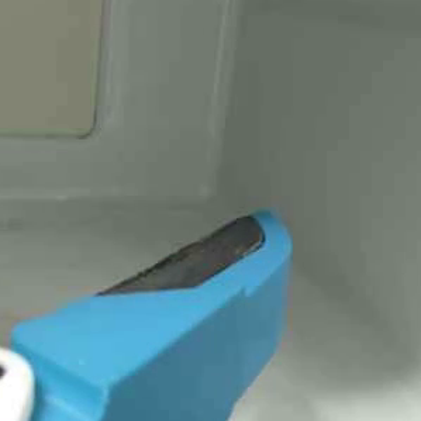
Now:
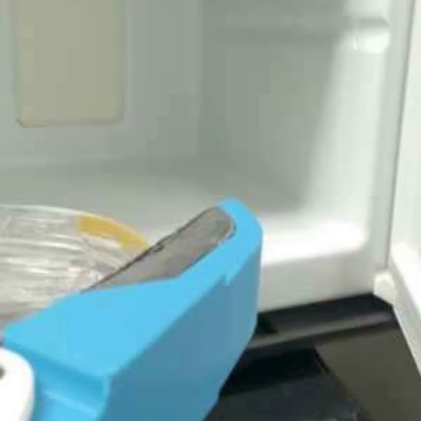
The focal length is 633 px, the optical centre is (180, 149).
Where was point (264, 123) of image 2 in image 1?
[347, 188]
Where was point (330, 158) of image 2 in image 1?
out of view
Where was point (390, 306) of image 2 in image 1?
out of view
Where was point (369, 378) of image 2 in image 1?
out of view
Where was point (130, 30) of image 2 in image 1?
out of view
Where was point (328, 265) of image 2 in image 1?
out of view
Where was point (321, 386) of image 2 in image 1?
out of view
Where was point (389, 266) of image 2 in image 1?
out of view
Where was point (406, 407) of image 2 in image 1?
out of view
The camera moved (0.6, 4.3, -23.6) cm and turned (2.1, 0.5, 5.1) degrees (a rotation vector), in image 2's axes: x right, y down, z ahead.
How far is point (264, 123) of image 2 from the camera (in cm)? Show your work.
In image 1: (347, 188)
Lens distortion: small
Without the rotation = (347, 188) rotated by (-2.1, -0.5, -5.1) degrees = (345, 196)
Shift in x = 345 − 264 = 81 px
Pixels from centre = 345 − 180 = 165 px
Depth = (focal length × move right − pixels from centre × move ahead) ÷ shift = (633 × 0.6 − 165 × (-23.6)) ÷ 81 = (379.8 − (-3894)) ÷ 81 = 4273.8 ÷ 81 = 52.8 cm
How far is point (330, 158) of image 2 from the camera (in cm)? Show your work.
In image 1: out of view, so can't triangulate
Depth ≈ 43.9 cm
